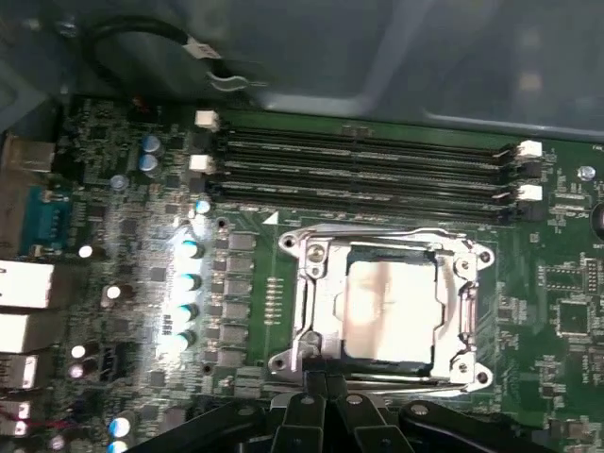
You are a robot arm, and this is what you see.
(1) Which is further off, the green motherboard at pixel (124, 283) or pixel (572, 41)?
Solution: The green motherboard at pixel (124, 283)
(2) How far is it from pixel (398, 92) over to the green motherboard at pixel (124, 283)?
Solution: ~15.1 centimeters
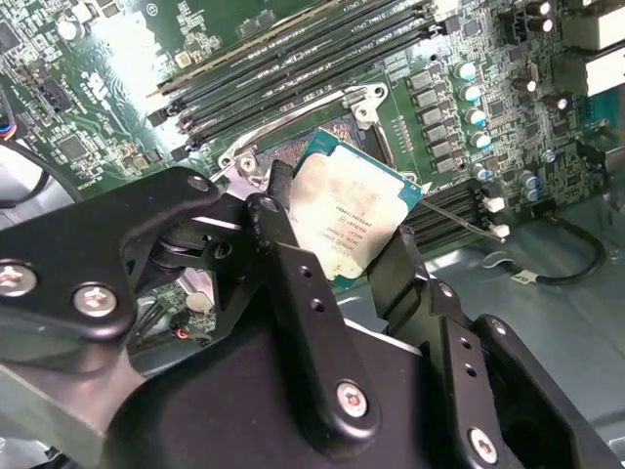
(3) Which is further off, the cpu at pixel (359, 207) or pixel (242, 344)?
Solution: The cpu at pixel (359, 207)
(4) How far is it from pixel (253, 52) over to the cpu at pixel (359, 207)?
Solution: ~11.1 centimeters
